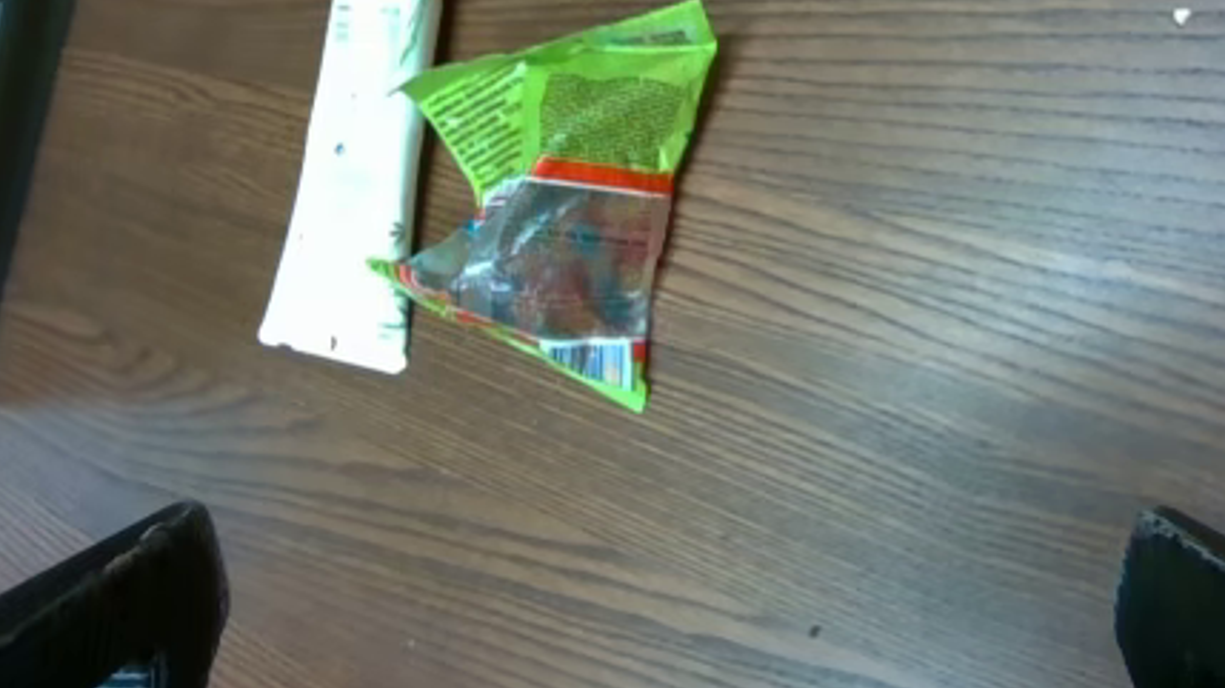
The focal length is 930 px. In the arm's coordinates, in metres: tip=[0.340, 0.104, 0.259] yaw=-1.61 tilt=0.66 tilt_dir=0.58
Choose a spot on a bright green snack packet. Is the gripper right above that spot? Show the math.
Bright green snack packet: at (563, 118)
Spot straight below the gripper: (974, 378)
Gap right in the image ≈ -0.147 m
Gap up in the image ≈ 0.099 m
Image right, in the arm's axes = (cos(yaw), sin(yaw)) = (cos(-1.61), sin(-1.61)) = (-0.039, -0.999)
Image up, in the arm's axes = (-sin(yaw), cos(yaw)) = (0.999, -0.039)
Move = gap right × image right + gap up × image up = -0.147 × (-0.039, -0.999) + 0.099 × (0.999, -0.039) = (0.105, 0.143) m
Target = tip + move = (0.340, 0.104) + (0.105, 0.143) = (0.445, 0.247) m
Length of the move = √(0.105² + 0.143²) = 0.177 m
Lined up (within 0.02 m)? 0.177 ≥ 0.02, so no
